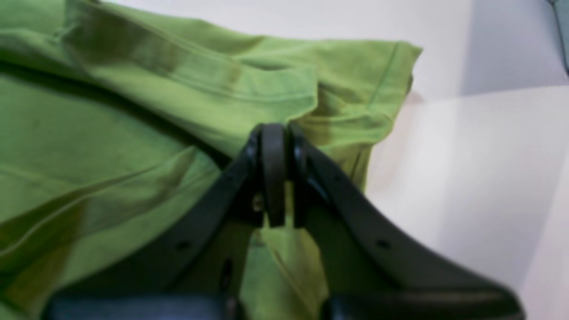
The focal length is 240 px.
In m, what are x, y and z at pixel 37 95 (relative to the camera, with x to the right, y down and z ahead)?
(-0.135, -0.035, 0.131)

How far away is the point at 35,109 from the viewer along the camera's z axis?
130 mm

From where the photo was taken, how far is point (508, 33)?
0.225m

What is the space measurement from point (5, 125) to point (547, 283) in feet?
1.230

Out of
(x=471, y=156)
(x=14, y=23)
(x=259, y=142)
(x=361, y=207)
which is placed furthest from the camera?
(x=471, y=156)

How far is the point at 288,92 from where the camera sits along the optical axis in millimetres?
142

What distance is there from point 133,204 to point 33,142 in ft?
0.203

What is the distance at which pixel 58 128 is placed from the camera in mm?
130

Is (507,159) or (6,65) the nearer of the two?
(6,65)

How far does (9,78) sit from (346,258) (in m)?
0.193

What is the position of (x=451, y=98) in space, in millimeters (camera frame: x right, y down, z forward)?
(137, -51, 199)

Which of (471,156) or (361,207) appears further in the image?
(471,156)

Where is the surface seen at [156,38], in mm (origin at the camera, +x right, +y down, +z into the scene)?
(-71, -67, 133)

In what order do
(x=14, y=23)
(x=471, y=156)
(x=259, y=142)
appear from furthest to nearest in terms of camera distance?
(x=471, y=156), (x=14, y=23), (x=259, y=142)

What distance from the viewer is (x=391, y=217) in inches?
6.71

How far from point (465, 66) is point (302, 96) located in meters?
0.166

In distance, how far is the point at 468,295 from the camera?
38mm

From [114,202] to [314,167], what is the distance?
107 mm

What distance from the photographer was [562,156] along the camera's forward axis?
0.210m

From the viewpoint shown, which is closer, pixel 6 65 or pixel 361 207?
pixel 361 207

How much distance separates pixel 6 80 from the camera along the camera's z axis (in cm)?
12.9

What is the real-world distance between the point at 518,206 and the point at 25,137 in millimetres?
334

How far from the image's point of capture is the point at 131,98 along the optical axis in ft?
0.430
